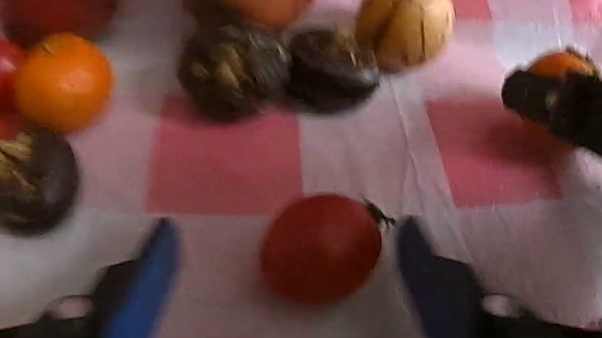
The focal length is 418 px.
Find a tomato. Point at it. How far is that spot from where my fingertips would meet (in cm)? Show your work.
Where the fingertips would meet: at (289, 231), depth ≈ 13.1 cm
Tomato: at (321, 249), depth ≈ 10.9 cm
Forward = object depth - fingertip depth = 10.9 - 13.1 = -2.2 cm
Right of the fingertips ≈ 0.9 cm
Down from the fingertips ≈ -0.1 cm
Distance = √(forward² + right² + down²) = √((-2.2)² + 0.9² + (-0.1)²) = 2.4 cm
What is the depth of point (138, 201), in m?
0.141
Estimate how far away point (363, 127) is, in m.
0.170
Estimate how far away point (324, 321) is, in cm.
11.8
